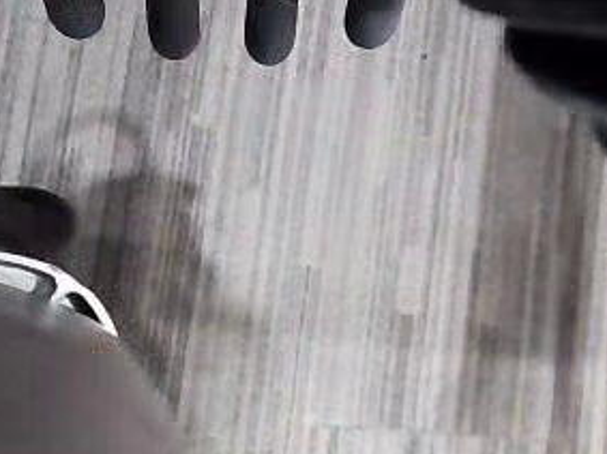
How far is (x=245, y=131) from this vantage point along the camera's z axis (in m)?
0.61

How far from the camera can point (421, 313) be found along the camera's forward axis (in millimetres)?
675

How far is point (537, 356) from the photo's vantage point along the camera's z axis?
2.392 ft

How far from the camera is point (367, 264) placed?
0.65m

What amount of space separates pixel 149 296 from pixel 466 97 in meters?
0.39

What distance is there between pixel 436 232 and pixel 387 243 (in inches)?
2.28

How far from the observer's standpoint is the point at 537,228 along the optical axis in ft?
2.40

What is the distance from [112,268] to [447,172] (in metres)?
0.35

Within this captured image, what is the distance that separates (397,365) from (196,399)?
0.676 ft

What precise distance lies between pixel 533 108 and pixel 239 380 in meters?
0.43

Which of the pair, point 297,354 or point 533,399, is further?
point 533,399

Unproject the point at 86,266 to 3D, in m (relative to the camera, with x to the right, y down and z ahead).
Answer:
(-0.185, 0.034, 0.545)

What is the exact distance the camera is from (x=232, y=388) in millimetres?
597

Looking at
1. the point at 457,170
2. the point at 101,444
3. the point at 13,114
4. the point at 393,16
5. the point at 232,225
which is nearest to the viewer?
the point at 101,444

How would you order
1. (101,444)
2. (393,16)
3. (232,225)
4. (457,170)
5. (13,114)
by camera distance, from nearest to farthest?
1. (101,444)
2. (393,16)
3. (13,114)
4. (232,225)
5. (457,170)

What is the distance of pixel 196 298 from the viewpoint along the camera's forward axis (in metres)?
0.58

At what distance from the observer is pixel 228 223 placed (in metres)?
0.60

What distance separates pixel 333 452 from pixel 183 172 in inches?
11.96

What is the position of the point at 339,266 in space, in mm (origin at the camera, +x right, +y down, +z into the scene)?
(35, 38, 641)

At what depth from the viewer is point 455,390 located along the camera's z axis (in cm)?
69.1

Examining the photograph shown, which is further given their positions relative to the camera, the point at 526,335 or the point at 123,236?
the point at 526,335

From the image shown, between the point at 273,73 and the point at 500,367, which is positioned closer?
the point at 273,73

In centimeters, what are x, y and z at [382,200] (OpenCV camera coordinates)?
(7.9, -2.7, 65.9)
